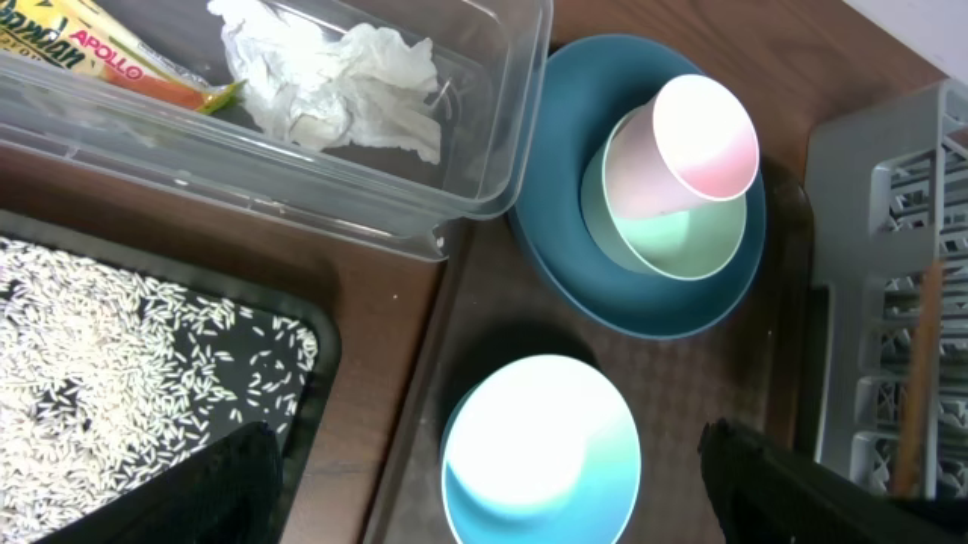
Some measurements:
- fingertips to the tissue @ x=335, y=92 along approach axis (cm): 21.1
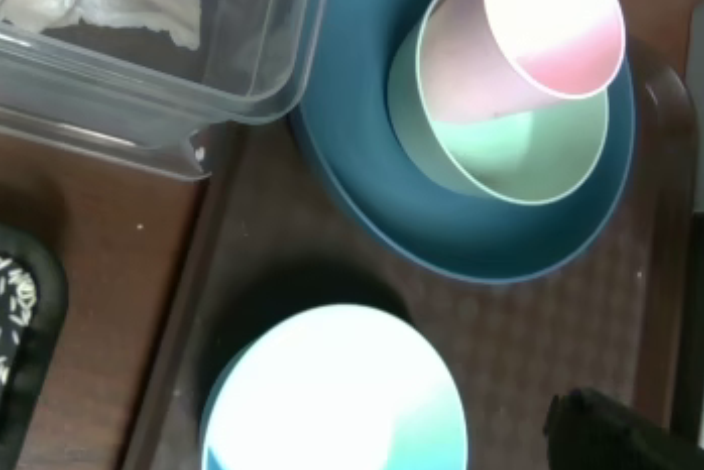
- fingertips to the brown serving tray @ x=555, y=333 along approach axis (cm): 22.9
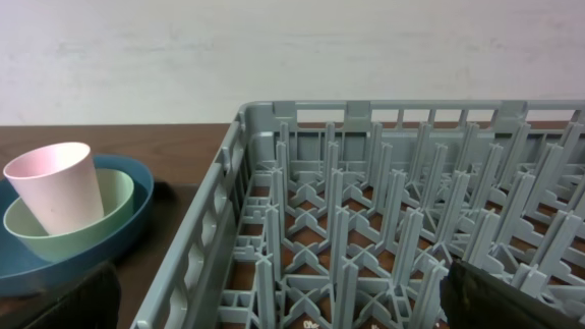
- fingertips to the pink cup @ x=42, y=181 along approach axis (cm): 18.7
